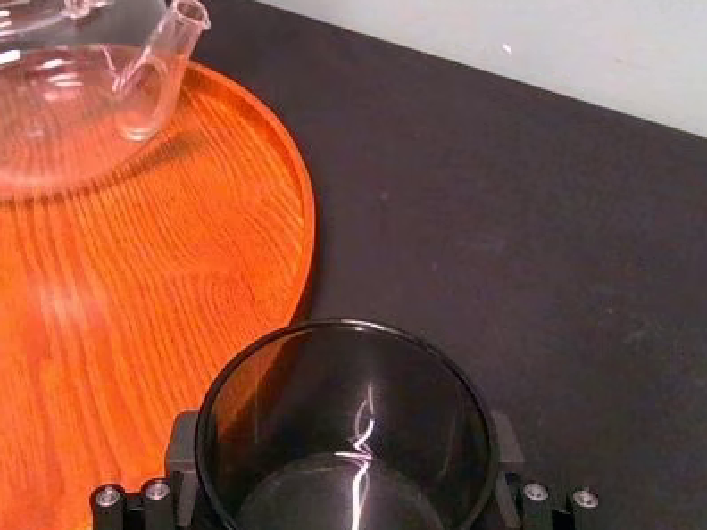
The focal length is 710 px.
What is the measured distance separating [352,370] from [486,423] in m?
0.038

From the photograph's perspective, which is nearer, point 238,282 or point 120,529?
point 120,529

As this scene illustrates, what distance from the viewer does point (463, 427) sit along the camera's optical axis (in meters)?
0.178

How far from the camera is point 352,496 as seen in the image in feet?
0.629

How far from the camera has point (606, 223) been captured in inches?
11.88

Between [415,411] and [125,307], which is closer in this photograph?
[415,411]

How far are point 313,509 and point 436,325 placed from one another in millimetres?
90

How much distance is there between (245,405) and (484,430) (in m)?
0.060

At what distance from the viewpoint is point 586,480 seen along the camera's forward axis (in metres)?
0.213

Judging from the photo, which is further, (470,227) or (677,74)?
(677,74)

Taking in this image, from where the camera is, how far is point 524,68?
15.86 inches

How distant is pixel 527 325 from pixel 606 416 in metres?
0.042

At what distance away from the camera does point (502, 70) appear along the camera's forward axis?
411mm

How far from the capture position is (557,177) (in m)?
0.327

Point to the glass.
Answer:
(347, 448)

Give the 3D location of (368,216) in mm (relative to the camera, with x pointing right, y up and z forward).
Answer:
(6, 21, 303)

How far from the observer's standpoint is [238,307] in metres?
0.255

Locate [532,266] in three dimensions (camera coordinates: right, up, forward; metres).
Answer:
(0.070, 0.000, 0.282)
